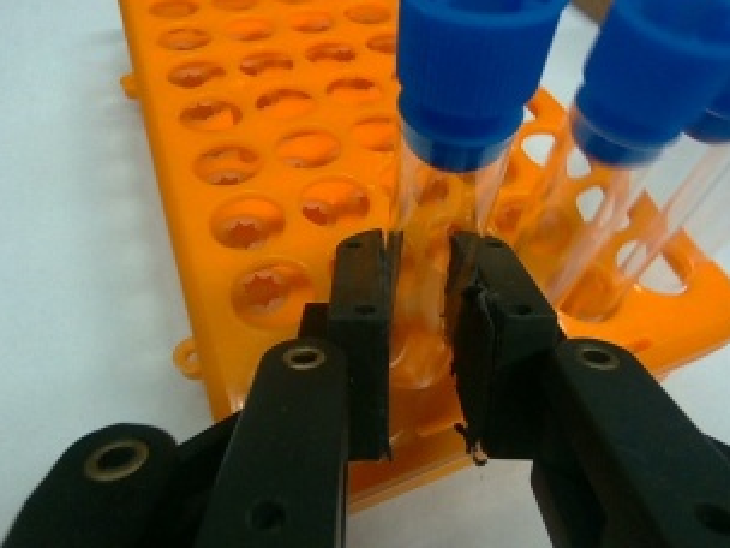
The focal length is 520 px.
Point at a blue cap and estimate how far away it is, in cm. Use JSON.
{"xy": [457, 37], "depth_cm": 4.8}
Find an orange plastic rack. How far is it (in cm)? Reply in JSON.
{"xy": [262, 85], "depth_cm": 16.4}
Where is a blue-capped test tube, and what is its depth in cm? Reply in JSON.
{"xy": [459, 162], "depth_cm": 6.1}
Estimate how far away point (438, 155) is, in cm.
6.1
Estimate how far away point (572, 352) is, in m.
0.073
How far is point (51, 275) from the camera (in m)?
0.174
